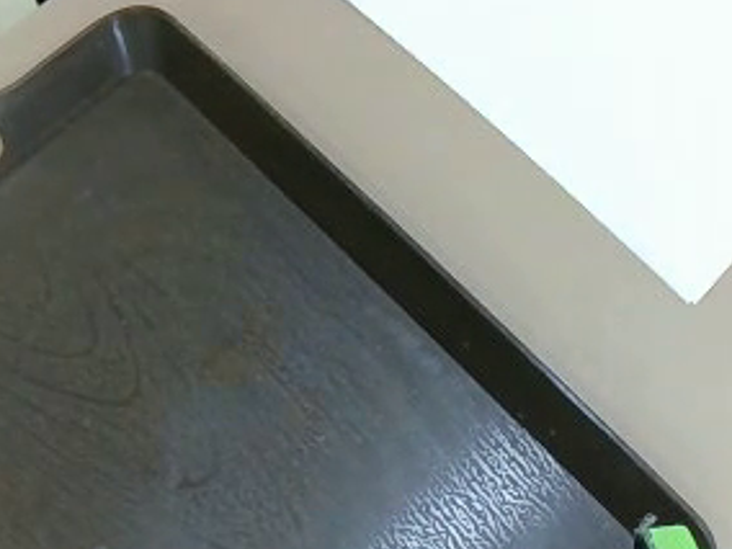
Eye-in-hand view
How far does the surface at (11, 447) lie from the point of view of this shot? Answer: It's roughly 390 mm from the lens.
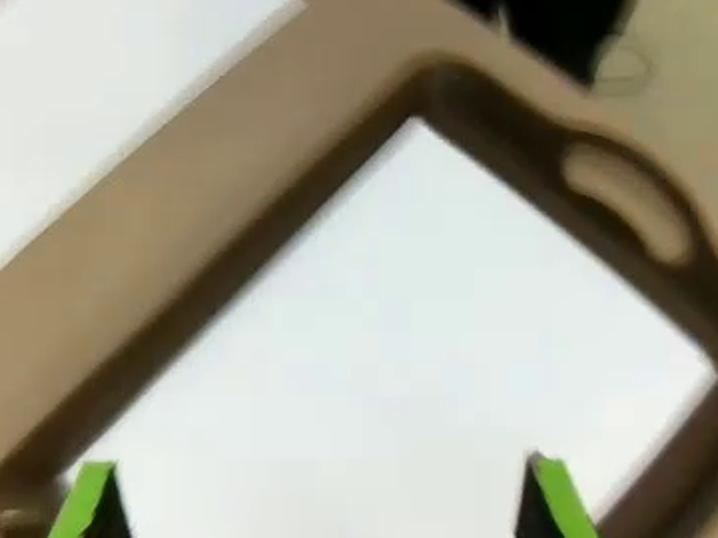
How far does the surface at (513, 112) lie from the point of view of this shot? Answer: It's roughly 406 mm from the lens.
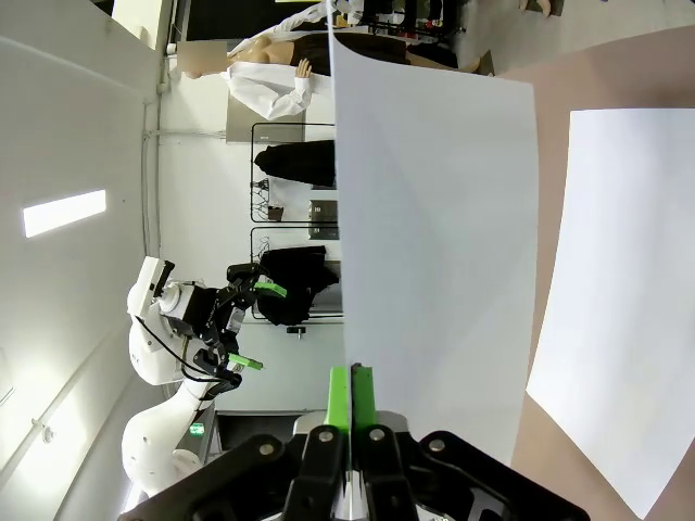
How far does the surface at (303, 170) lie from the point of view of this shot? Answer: It's roughly 3772 mm from the lens.
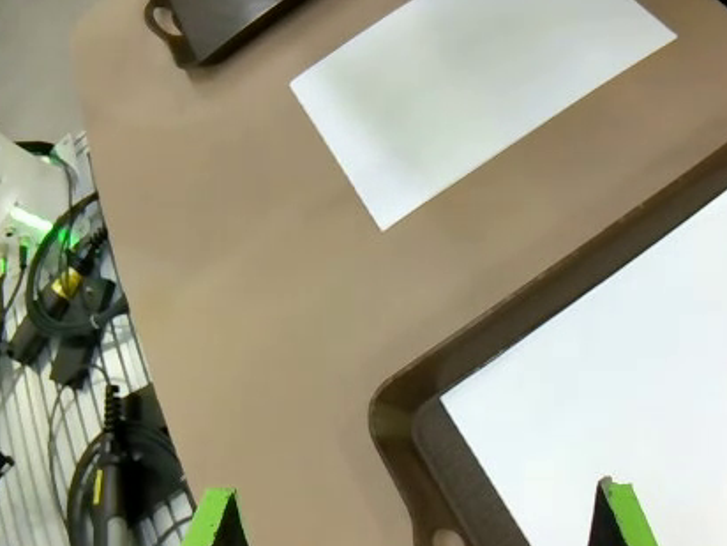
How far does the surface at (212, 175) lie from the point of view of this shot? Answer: It's roughly 608 mm from the lens.
